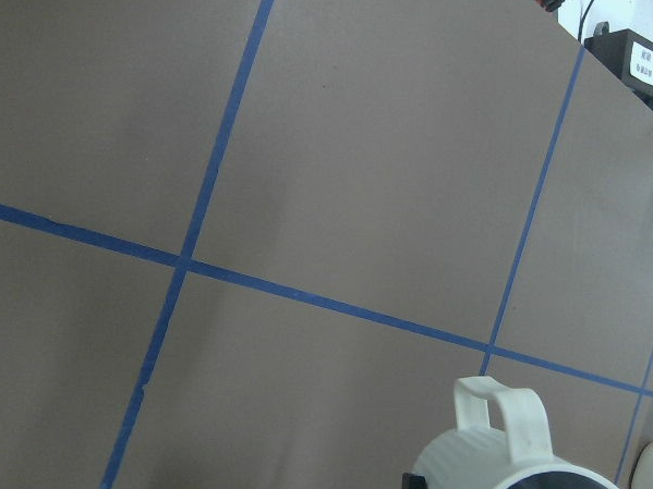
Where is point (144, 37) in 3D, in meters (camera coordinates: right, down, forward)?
(-0.133, -0.152, 0.371)

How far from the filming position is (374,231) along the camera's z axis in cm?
50.1

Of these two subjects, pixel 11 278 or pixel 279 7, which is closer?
pixel 11 278

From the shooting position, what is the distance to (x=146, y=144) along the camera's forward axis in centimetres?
38.0

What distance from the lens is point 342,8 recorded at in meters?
0.456

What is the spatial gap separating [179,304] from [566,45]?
551 millimetres

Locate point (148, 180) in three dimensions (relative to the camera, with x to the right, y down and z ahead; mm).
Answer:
(-135, -49, 384)

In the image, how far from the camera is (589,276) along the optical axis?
2.320 feet

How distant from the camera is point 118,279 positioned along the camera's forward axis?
380 millimetres

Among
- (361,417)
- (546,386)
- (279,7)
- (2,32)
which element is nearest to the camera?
(2,32)

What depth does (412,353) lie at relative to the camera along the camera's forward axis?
1.793 ft

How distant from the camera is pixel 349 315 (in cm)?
49.6

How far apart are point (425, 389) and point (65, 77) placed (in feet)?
1.488

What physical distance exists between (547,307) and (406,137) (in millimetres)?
323

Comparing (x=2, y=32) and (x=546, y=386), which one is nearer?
(x=2, y=32)

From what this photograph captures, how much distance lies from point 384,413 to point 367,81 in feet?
1.106

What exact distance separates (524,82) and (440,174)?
0.168m

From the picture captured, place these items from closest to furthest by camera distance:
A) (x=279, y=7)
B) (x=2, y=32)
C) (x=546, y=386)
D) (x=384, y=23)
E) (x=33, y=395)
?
(x=2, y=32) → (x=33, y=395) → (x=279, y=7) → (x=384, y=23) → (x=546, y=386)

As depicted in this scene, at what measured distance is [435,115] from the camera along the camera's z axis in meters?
0.527

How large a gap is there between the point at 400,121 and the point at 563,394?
0.465 metres

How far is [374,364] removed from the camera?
0.519 meters

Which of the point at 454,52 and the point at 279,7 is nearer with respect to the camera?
the point at 279,7

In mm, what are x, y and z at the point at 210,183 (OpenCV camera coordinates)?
(-93, -49, 410)
